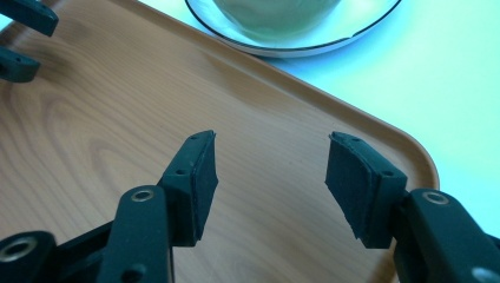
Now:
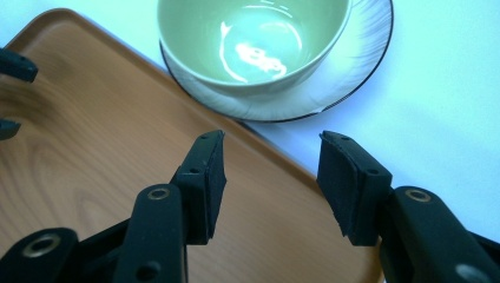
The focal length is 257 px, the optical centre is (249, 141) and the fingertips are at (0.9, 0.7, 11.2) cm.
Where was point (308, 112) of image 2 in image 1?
[338, 38]
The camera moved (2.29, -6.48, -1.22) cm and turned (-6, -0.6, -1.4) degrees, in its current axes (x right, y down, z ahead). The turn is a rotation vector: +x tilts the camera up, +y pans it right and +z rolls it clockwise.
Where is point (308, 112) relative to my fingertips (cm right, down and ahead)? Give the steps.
Same point in image 1: (338, 38)
Lens distortion: small
Corrected for the turn = (338, 38) rotated by (6, 0.6, 1.4) degrees = (348, 7)
Parallax in y = 7 - 112 = -105 px
Pixels from centre = 7 - 141 = -134 px
Depth = (focal length * move down - pixels from centre * move ahead) / parallax = (257 * (-6.48) - (-134) * (-1.22)) / (-105) = (-1665.36 - 163.48) / (-105) = -1828.84 / (-105) = 17.4 cm
Right of the camera = (x - centre x) * depth / focal length = (308 - 249) * 17.4 / 257 = 4.0 cm
Down from the camera = (y - centre y) * depth / focal length = (112 - 141) * 17.4 / 257 = -2.0 cm
From the fingertips = (right, down, depth) - fingertips = (4.0, -2.0, 17.4) - (0.9, 0.7, 11.2) = (3.1, -2.7, 6.2) cm
Between the fingers? no
